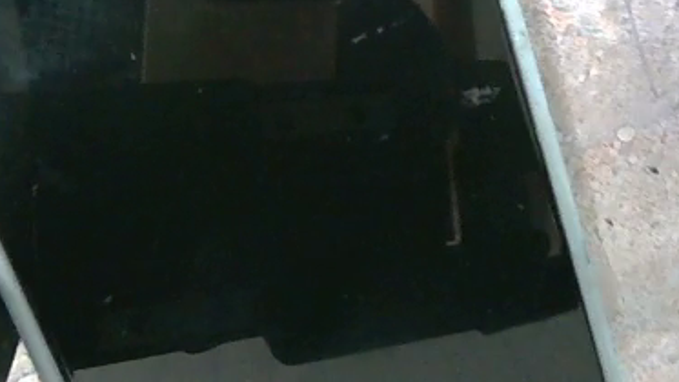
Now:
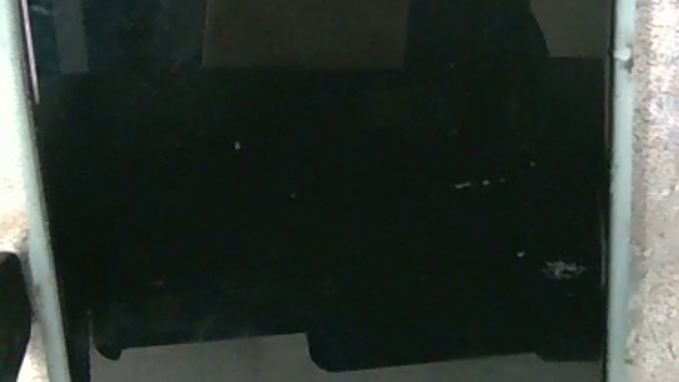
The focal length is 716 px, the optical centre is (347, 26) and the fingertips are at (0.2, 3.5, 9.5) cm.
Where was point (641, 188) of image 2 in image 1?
[559, 75]
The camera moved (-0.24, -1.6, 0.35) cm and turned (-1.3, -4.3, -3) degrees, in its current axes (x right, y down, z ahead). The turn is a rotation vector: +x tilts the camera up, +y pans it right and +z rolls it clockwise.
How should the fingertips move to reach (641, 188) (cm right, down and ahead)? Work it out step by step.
Match in image 1: (559, 75)
Lens distortion: small
With the camera's turn undone = (559, 75) rotated by (1.3, 4.3, 3) degrees = (616, 72)
Disparity in y = 72 - 188 = -116 px
Pixels from centre = 72 - 26 = 46 px
Depth = (focal length × move down - pixels from centre × move ahead) / disparity = (716 × (-1.6) - 46 × 0.35) / (-116) = (-1145.6 - 16.1) / (-116) = -1161.7 / (-116) = 10.0 cm
Right of the camera = (x - centre x) × depth / focal length = (641 - 347) × 10.0 / 716 = 4.1 cm
Down from the camera = (y - centre y) × depth / focal length = (188 - 26) × 10.0 / 716 = 2.3 cm
From the fingertips = (right, down, depth) - fingertips = (4.1, 2.3, 10.0) - (0.2, 3.5, 9.5) = (3.9, -1.2, 0.5) cm
Is that point where the fingertips would close? maybe
